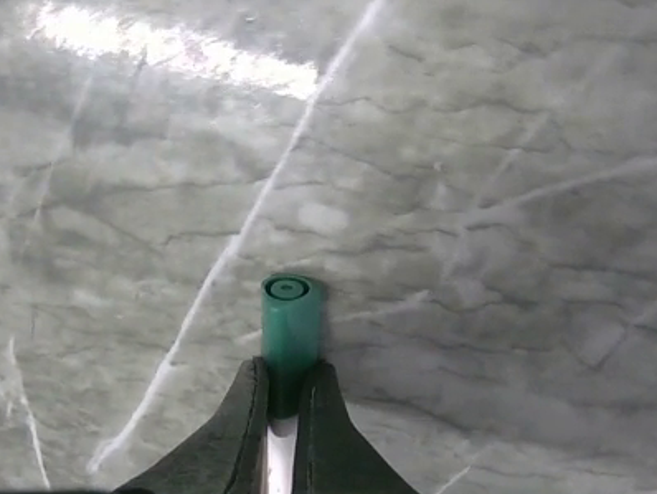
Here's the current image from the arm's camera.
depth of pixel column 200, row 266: 6 inches
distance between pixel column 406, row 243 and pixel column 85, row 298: 3 inches
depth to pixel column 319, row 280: 5 inches
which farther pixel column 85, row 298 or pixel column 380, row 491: Pixel column 85, row 298
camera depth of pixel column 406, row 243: 5 inches
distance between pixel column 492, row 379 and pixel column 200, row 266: 3 inches
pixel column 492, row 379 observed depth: 6 inches
